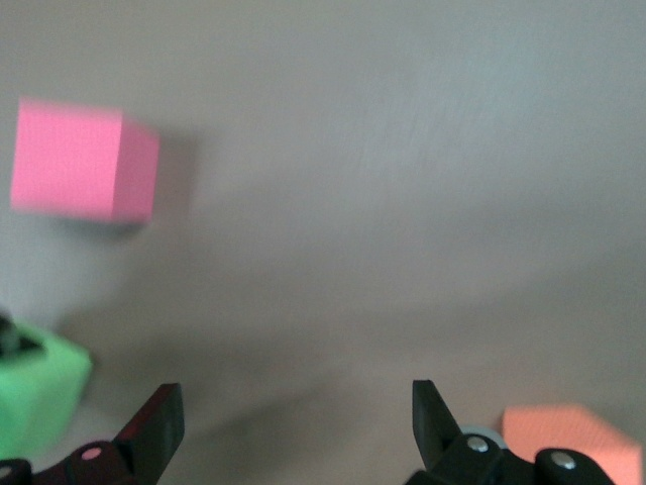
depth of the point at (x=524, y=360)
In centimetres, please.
29.7
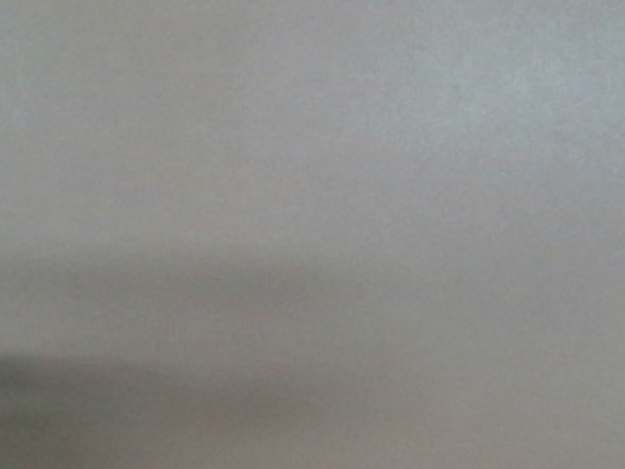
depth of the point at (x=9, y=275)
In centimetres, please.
61.9
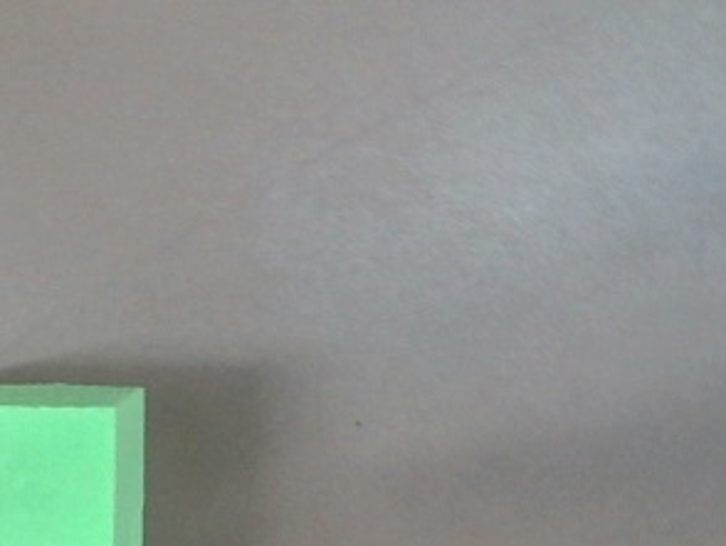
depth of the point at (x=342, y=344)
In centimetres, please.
26.8
